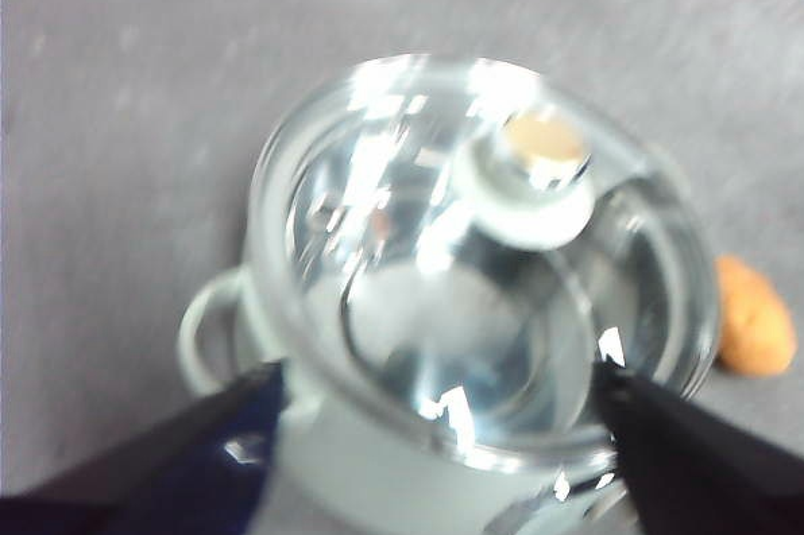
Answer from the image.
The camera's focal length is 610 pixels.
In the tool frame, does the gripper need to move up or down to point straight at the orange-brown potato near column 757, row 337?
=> down
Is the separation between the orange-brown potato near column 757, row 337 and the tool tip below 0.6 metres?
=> yes
